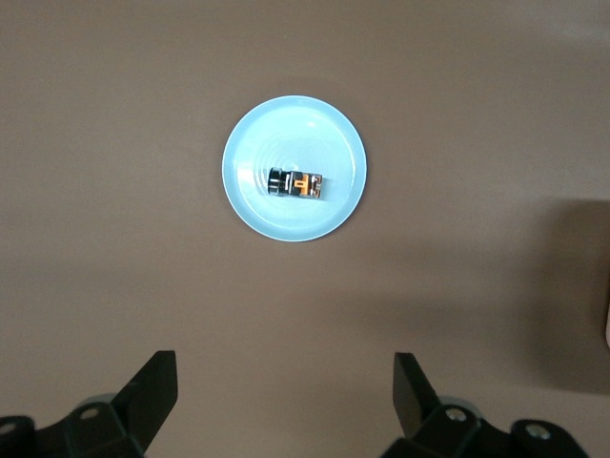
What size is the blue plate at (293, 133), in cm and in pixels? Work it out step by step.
Actual size: about 18.5 cm
Opposite edges: (294, 95), (294, 240)
Size in pixels = 240 - 95 = 145 px
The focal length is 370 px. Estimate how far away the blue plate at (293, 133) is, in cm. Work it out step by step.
Distance from the camera = focal length * actual size / size in pixels = 370 * 18.5 / 145 = 47.2 cm
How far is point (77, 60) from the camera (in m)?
0.494
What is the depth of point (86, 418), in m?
0.102
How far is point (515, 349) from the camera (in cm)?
49.3
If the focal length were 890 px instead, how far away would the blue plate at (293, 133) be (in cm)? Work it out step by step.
Distance from the camera = focal length * actual size / size in pixels = 890 * 18.5 / 145 = 113.6 cm
